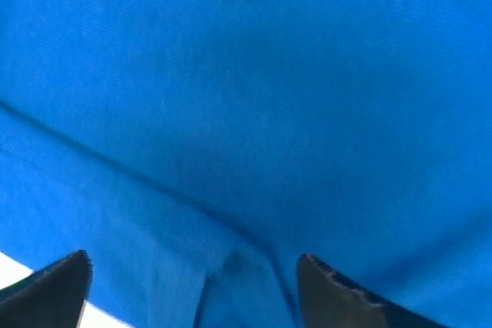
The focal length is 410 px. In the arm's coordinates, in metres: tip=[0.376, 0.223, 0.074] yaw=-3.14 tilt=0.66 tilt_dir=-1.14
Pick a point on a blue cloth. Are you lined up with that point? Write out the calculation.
Blue cloth: pixel (196, 123)
Spot straight below the gripper: (229, 221)
Error right in the image: about -0.017 m
Error up in the image: about 0.046 m
Image right, in the arm's axes = (cos(yaw), sin(yaw)) = (cos(-3.14), sin(-3.14)) = (-1.000, -0.002)
Image up, in the arm's axes = (-sin(yaw), cos(yaw)) = (0.002, -1.000)
Move = error right * image right + error up * image up = -0.017 * (-1.000, -0.002) + 0.046 * (0.002, -1.000) = (0.017, -0.046) m
Target = tip + move = (0.376, 0.223) + (0.017, -0.046) = (0.393, 0.177) m
Distance to move = sqrt(0.017^2 + (-0.046)^2) = 0.049 m
Lined up (within 0.02 m)? 0.049 >= 0.02, so no
